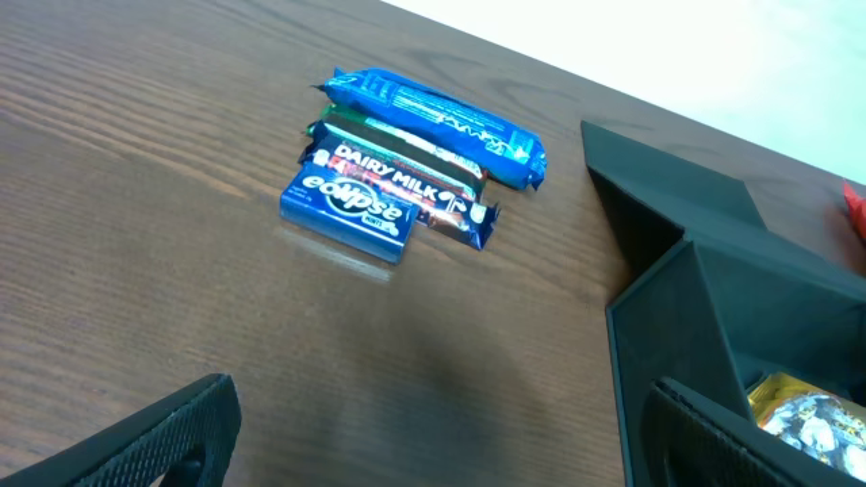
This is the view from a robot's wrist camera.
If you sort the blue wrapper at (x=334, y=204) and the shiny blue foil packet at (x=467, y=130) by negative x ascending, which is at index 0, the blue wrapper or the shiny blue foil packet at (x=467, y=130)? the shiny blue foil packet
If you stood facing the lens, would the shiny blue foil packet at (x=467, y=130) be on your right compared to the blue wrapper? no
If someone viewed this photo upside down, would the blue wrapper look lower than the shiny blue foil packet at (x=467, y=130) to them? no
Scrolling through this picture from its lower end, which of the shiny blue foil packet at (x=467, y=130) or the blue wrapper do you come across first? the blue wrapper
